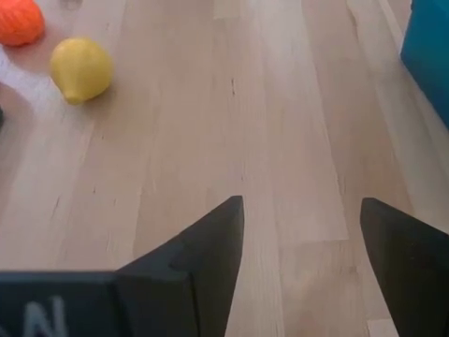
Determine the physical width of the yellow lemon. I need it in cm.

approx. 4.5 centimetres

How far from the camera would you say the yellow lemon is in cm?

approx. 23.2 centimetres

